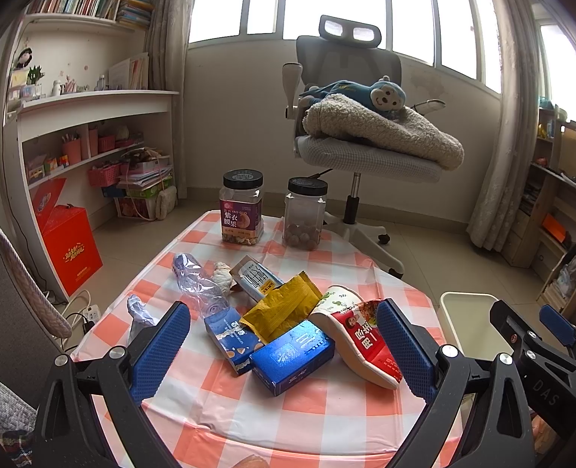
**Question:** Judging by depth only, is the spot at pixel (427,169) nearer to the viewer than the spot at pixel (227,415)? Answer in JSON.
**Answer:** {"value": false}

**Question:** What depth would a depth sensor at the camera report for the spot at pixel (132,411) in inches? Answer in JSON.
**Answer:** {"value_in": 1.5}

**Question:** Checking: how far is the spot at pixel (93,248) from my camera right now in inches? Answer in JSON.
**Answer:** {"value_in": 29.2}

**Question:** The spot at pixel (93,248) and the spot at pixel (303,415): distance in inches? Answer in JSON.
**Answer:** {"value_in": 40.1}

